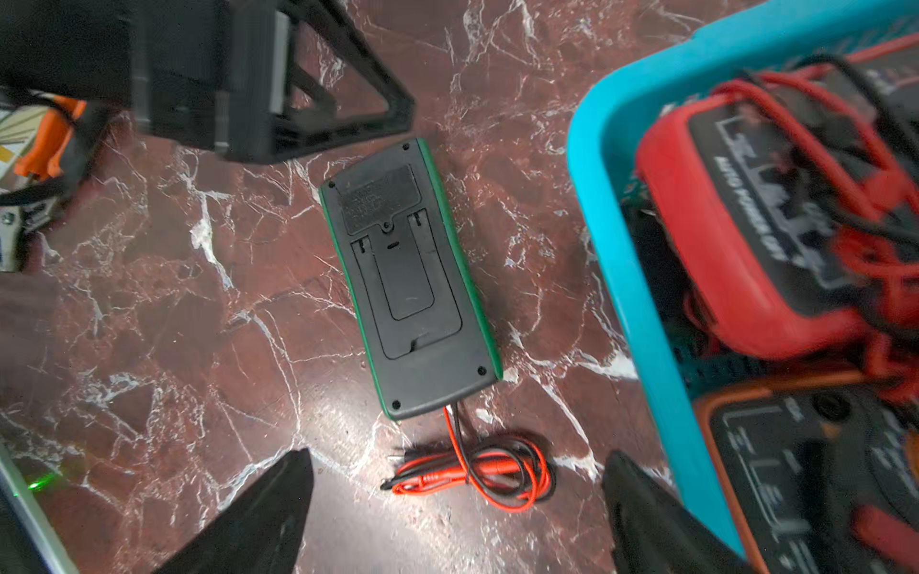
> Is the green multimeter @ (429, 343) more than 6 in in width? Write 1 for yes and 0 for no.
0
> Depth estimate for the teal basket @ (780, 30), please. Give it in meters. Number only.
0.13
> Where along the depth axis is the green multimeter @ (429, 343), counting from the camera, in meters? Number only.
0.20
